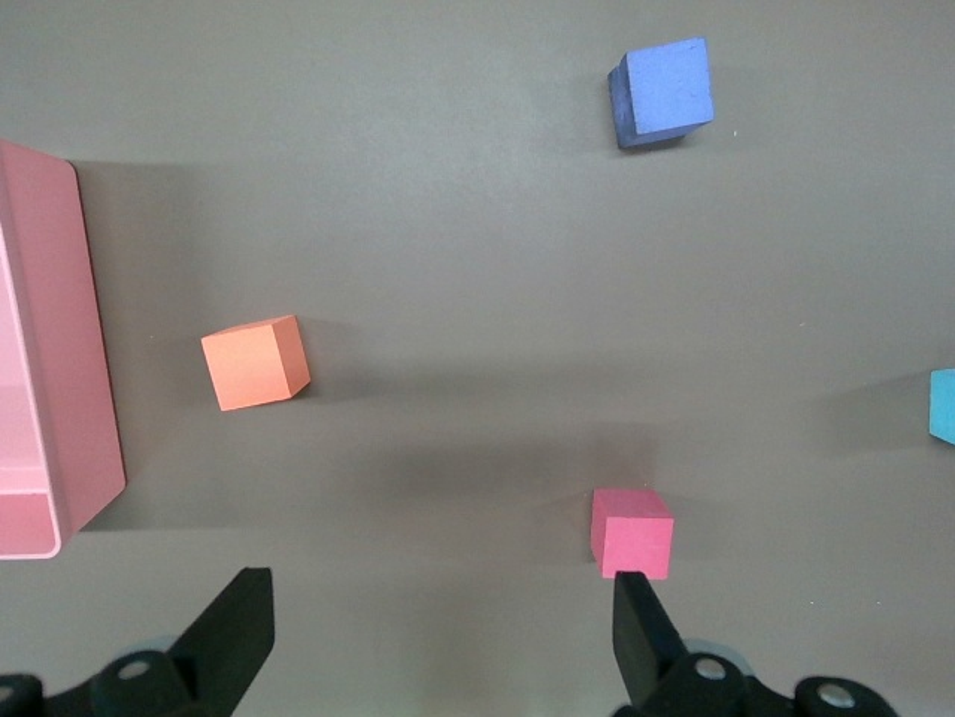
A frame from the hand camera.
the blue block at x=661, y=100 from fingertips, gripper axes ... right: 14cm, then up: 23cm, then forward: 28cm
